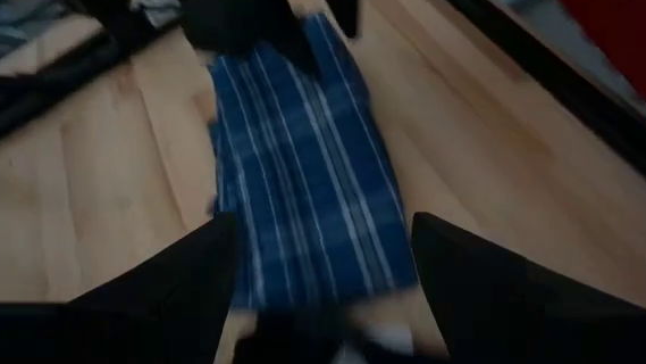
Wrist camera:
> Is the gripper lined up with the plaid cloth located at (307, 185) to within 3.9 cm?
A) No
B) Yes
A
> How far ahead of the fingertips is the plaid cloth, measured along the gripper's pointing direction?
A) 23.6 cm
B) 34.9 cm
A
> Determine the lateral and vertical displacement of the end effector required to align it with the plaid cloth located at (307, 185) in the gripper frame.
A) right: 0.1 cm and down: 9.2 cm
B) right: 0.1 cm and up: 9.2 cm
A
